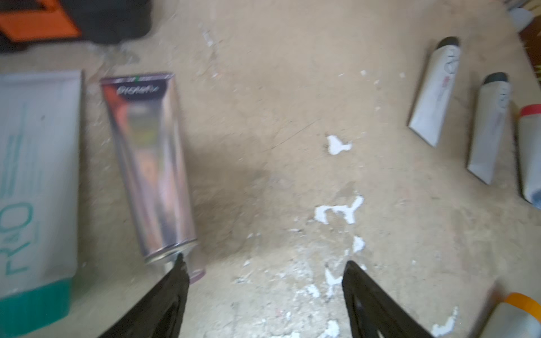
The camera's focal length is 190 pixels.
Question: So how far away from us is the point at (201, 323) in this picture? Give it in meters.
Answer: 0.140 m

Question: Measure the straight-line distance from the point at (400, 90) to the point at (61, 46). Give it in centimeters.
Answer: 36.8 cm

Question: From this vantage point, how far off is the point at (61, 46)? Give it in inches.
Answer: 5.9 in

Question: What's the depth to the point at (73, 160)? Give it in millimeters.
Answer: 131 mm

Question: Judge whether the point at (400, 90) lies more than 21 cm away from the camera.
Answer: yes

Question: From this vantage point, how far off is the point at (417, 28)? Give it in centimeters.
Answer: 31.2 cm

